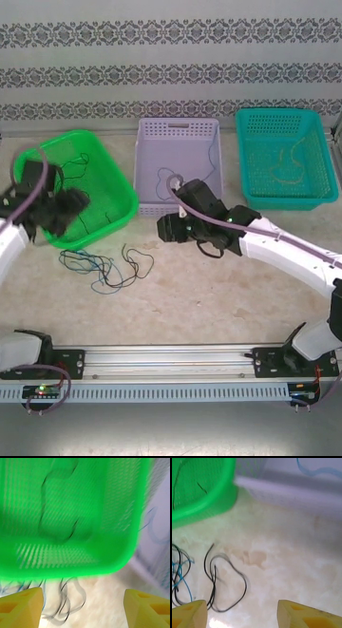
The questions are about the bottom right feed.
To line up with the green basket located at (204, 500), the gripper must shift left.
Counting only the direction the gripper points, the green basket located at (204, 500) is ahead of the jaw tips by 12.5 centimeters.
